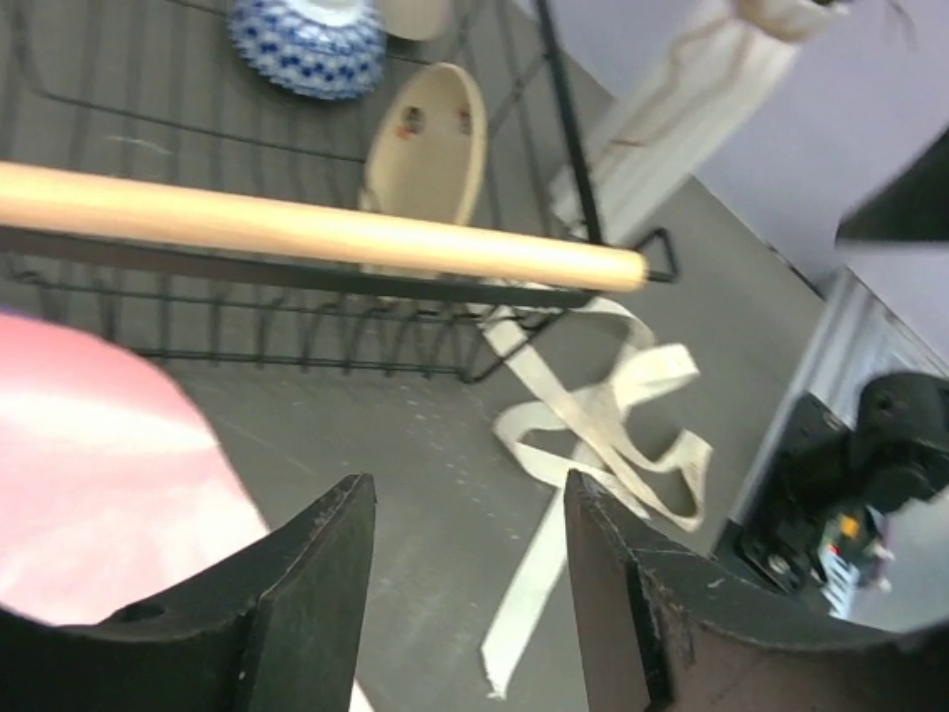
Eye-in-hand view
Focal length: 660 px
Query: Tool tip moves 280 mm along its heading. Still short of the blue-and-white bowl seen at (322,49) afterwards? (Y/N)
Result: Y
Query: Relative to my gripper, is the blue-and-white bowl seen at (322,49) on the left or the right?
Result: left
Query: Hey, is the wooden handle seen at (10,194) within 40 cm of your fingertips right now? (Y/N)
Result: Y
